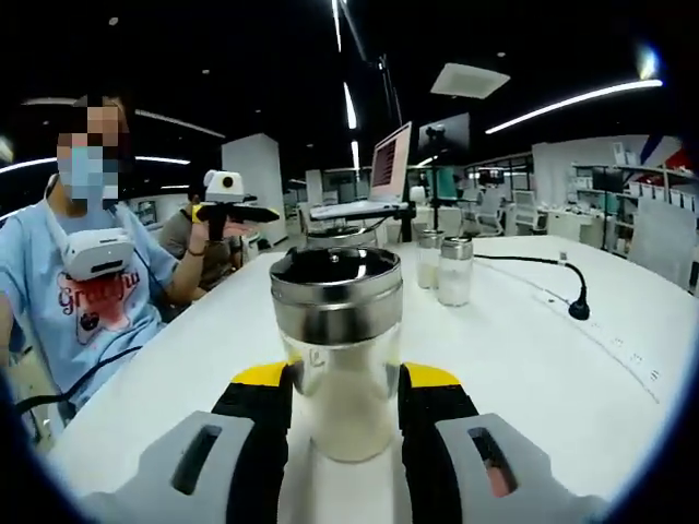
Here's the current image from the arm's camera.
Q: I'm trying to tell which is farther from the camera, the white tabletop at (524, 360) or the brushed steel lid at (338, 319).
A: white tabletop
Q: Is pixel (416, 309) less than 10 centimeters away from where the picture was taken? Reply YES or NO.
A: NO
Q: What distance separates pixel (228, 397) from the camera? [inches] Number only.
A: 2.7
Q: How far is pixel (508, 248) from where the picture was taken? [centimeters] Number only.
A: 56.8
